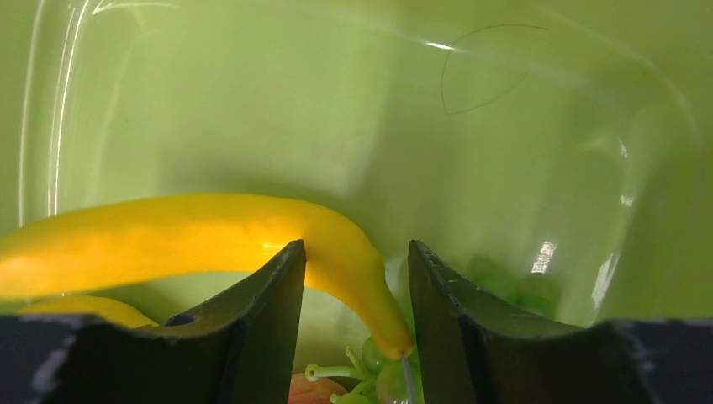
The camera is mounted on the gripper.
At what distance from the camera does the point at (525,297) appear?
a: 12.7 inches
b: 3.5 inches
c: 24.1 inches
d: 6.6 inches
d: 6.6 inches

How far do you reckon the point at (565,241) is from the point at (648,289)?
a: 0.6 inches
b: 0.9 inches
c: 0.4 inches
d: 1.4 inches
d: 1.4 inches

Find the depth of the point at (553,249).
a: 13.8 inches
b: 9.5 inches
c: 6.5 inches
c: 6.5 inches

Which is closer to where the photo was taken from, the point at (692,342) or the point at (448,42)?
a: the point at (692,342)
b: the point at (448,42)
a: the point at (692,342)

the point at (300,372) further from lens than the point at (648,289)
a: No
b: Yes
b: Yes

what is distance of the point at (565,241) to the camera
a: 11.9 inches
b: 6.4 inches
b: 6.4 inches

